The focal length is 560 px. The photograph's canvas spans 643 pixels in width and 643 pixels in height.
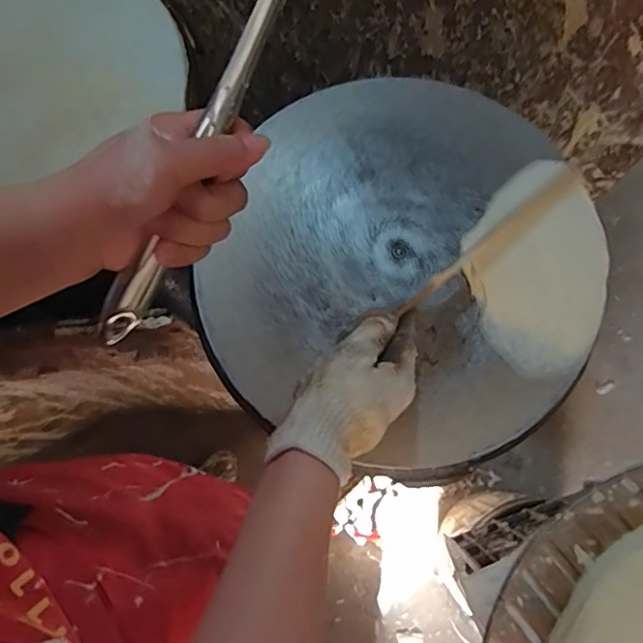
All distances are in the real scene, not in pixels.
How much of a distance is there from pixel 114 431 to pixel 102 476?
77.8 centimetres

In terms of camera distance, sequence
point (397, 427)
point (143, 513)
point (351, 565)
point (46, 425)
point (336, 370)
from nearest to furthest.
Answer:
point (336, 370) → point (397, 427) → point (143, 513) → point (46, 425) → point (351, 565)

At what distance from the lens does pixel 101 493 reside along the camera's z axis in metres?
0.579

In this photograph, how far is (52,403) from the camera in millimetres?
1072

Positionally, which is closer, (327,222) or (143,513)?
(327,222)

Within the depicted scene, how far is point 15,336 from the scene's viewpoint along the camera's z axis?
2.046 ft

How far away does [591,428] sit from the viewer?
1.361 meters

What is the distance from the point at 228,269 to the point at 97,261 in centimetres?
23.9

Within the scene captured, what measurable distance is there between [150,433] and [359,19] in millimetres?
1019

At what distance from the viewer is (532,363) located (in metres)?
0.503

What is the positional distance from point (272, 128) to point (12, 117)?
0.983 ft

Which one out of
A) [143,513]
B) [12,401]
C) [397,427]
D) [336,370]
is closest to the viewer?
[336,370]

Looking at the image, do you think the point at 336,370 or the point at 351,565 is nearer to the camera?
the point at 336,370

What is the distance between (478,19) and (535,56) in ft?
0.303

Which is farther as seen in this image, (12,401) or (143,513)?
(12,401)

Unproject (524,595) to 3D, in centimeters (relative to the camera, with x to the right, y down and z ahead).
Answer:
(18.7, 25.2, 51.1)

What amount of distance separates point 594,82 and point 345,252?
1.541 feet

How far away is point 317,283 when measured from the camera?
517 millimetres

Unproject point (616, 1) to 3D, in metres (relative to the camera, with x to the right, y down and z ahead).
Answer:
(0.333, -0.362, 0.628)

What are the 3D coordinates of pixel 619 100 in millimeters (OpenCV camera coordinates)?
(401, -298, 750)

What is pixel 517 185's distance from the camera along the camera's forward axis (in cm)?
52.8

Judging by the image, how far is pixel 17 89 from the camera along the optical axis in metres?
0.613

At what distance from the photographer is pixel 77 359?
0.706 metres
